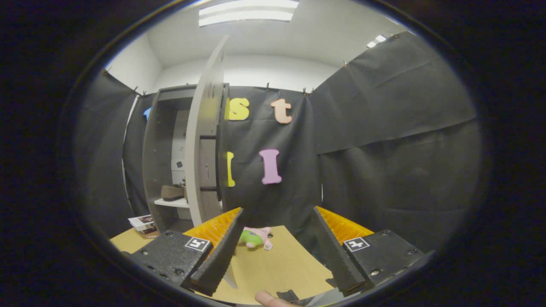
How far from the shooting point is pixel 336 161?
97.8cm

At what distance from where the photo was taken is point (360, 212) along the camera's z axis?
0.723m

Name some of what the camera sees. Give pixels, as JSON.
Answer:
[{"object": "tan floor", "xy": [273, 268]}, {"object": "open shoe cabinet door", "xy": [204, 140]}]

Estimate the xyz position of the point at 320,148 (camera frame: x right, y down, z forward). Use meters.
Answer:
(0.370, -0.062, 1.140)

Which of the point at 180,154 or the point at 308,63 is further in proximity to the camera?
the point at 308,63

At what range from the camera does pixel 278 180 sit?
1.128 m

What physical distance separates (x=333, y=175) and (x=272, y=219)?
67.6cm

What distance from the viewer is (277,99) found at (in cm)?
120.6

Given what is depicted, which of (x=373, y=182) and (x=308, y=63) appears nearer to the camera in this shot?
(x=373, y=182)

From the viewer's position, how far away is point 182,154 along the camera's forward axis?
27.99 inches

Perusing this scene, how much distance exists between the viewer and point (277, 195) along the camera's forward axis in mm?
1123

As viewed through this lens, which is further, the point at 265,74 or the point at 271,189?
the point at 265,74

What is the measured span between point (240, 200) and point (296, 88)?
1391mm

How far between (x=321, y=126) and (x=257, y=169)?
68.4 centimetres

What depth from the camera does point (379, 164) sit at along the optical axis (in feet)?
2.083

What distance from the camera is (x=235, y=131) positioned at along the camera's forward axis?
3.547 ft

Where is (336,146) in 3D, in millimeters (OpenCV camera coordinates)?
(445, -76, 962)

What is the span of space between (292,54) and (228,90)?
2.048 meters
